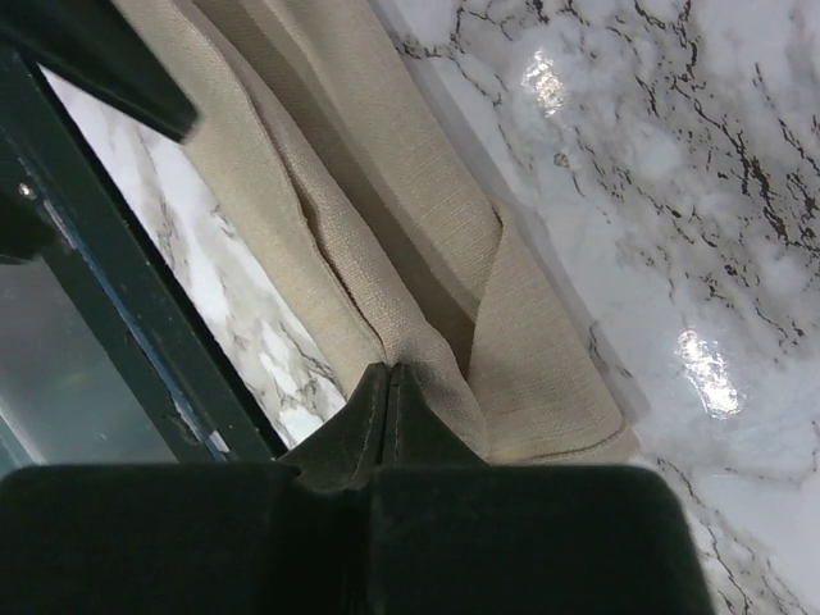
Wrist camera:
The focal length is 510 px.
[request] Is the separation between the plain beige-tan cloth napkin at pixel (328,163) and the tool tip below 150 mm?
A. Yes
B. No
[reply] A
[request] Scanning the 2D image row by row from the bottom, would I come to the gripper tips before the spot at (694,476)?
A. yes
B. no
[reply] B
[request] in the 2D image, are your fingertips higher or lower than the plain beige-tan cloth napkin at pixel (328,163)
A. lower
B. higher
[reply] A
